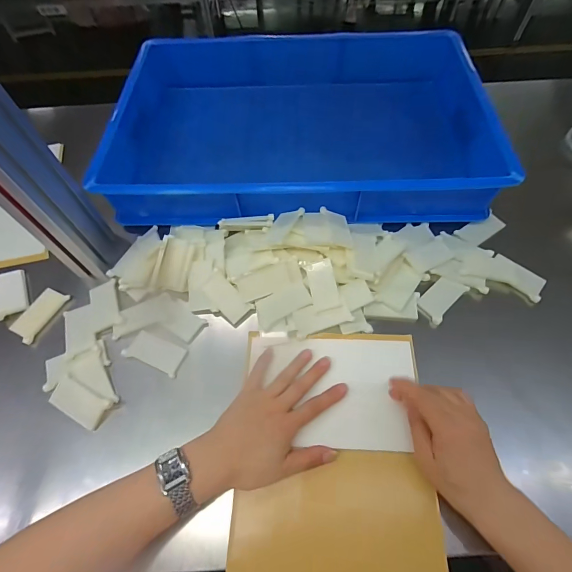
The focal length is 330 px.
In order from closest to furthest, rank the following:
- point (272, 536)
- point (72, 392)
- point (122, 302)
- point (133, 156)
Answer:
point (272, 536)
point (72, 392)
point (122, 302)
point (133, 156)

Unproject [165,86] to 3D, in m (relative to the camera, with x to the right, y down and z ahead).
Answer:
(-0.238, -0.393, 0.652)

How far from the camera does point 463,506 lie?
1.004 feet

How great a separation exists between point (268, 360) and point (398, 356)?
0.160 m

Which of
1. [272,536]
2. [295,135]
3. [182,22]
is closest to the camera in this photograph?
[272,536]

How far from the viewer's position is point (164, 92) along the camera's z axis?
2.157 ft

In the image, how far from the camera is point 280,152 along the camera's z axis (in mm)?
618

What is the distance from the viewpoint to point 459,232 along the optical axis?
1.647ft

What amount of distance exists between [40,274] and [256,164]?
0.387 meters

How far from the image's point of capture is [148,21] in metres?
2.027

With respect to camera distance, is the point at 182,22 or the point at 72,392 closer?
the point at 72,392

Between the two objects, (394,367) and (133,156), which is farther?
(133,156)

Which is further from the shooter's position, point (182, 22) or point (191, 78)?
point (182, 22)

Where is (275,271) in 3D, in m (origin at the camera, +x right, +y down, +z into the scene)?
(-0.014, -0.019, 0.447)

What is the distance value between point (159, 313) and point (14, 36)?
8.202ft

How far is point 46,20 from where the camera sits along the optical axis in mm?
1896

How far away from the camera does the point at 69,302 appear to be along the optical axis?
46.9 cm

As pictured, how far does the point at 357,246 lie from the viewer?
1.503 feet

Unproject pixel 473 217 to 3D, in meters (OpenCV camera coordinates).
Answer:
(0.279, -0.102, 0.493)

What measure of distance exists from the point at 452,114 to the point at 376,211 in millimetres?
260

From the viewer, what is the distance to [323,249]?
45.4 centimetres

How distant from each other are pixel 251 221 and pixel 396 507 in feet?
1.278

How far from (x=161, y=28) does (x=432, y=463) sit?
270.2 centimetres
